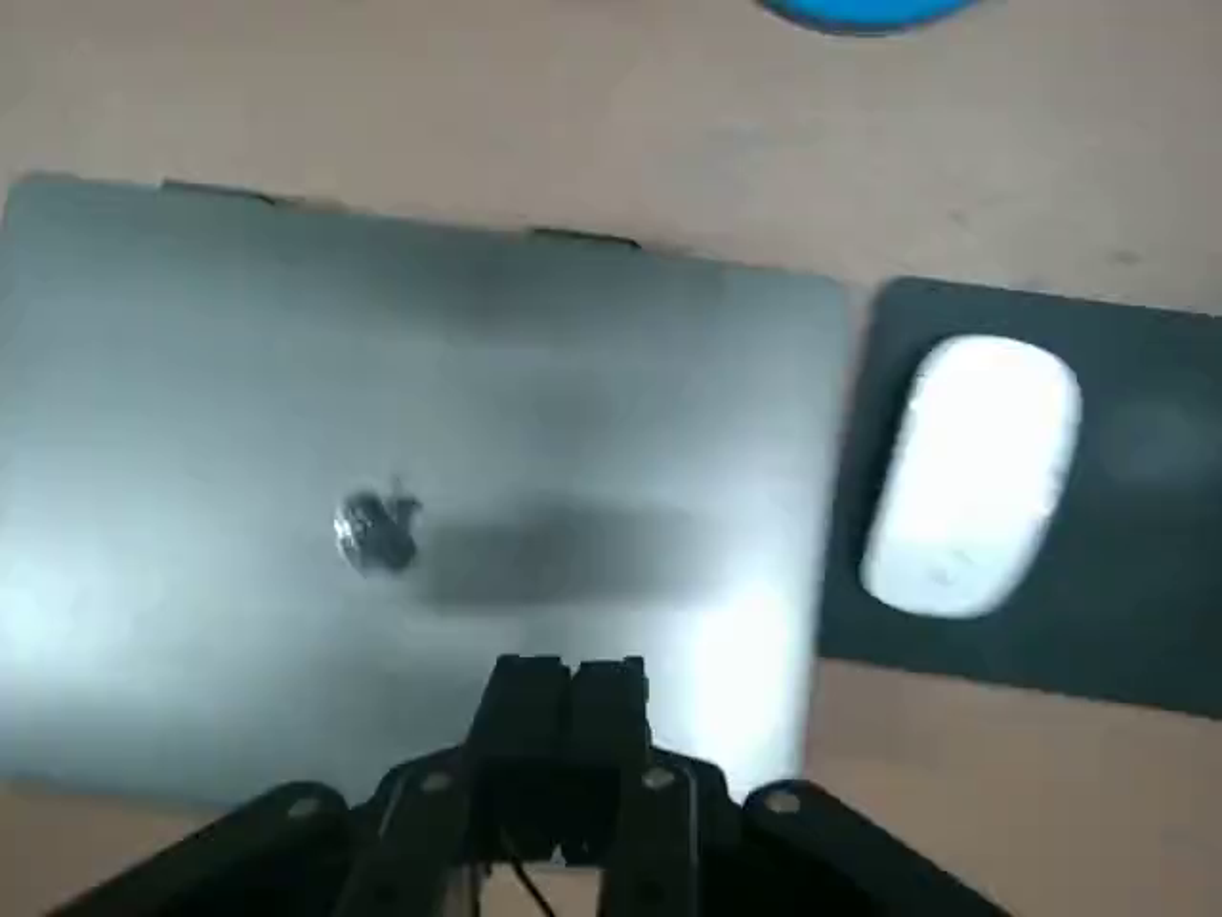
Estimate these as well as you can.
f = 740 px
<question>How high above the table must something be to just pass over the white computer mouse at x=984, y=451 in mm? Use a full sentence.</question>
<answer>The top of the white computer mouse at x=984, y=451 is 26 millimetres above the table.</answer>
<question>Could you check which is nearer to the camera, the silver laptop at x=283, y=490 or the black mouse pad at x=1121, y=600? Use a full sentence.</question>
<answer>Checking the silver laptop at x=283, y=490 against the black mouse pad at x=1121, y=600, the one with less depth is the silver laptop.</answer>
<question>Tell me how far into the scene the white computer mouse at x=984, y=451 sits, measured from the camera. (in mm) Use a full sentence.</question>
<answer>The scene depth at the white computer mouse at x=984, y=451 is 265 millimetres.</answer>
